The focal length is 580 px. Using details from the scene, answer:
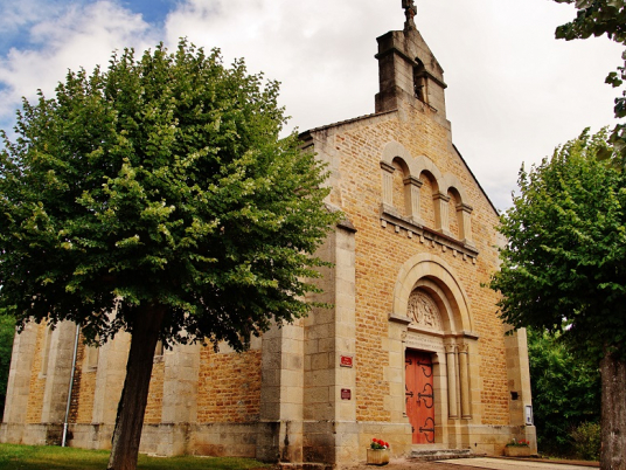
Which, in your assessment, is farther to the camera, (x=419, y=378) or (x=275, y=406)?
(x=419, y=378)

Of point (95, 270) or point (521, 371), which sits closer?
point (95, 270)

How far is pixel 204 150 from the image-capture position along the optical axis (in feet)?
31.2

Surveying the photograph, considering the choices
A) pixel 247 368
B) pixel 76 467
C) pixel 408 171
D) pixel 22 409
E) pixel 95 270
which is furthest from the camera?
pixel 22 409

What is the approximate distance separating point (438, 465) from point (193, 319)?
23.1 feet

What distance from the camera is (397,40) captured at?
1807cm

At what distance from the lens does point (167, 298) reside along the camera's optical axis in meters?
9.25

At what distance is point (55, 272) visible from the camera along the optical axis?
9.01m

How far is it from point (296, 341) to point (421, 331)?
475cm

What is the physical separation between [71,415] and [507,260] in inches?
634

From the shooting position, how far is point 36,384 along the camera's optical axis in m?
23.5

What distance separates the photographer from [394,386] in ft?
47.6

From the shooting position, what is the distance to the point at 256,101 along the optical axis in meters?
11.7

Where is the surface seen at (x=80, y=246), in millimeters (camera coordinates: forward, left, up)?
(9070, 3582, -169)

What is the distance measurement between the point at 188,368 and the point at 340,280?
5156 mm

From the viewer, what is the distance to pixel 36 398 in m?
23.2

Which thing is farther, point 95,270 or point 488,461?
point 488,461

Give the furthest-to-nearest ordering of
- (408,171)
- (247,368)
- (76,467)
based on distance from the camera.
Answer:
(408,171) > (247,368) > (76,467)

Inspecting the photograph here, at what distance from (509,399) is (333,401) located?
8.86 metres

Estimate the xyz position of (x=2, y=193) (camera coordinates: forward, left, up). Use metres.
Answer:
(9.66, 5.07, 0.68)

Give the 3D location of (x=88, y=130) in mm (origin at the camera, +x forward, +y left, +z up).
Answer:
(9789, 3742, 1744)

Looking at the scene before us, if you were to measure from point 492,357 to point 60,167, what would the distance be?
14380mm

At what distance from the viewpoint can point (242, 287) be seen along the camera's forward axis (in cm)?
1015
